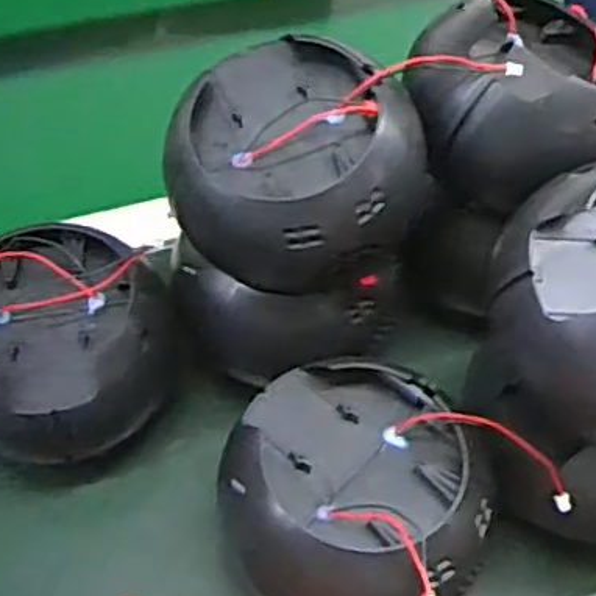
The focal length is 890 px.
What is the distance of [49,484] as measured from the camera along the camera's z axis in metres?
0.507

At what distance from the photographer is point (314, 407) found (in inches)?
17.86

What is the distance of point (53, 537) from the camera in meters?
0.500

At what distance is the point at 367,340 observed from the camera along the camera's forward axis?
52.8 centimetres

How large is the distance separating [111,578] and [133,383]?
10.7 centimetres

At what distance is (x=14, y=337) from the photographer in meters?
0.470

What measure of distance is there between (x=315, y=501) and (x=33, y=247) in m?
0.210

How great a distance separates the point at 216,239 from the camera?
0.441 meters

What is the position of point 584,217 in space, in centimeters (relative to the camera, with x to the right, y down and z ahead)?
(12.8, -3.6, 40.3)

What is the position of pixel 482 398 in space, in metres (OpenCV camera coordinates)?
(0.097, 0.053, 0.476)

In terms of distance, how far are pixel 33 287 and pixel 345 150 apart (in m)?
0.194

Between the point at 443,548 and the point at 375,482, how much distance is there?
0.155ft

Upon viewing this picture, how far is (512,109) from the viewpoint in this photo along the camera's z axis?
44.7 centimetres

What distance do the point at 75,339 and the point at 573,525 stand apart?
0.268 meters

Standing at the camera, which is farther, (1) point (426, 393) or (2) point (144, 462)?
(2) point (144, 462)

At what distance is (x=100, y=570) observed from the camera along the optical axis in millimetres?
499

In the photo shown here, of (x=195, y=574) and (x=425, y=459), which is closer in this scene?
(x=425, y=459)

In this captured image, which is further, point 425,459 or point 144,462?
point 144,462

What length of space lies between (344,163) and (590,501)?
197 millimetres

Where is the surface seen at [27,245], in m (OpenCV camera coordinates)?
(-0.151, -0.029, 0.492)

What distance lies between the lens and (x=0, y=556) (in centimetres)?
49.4
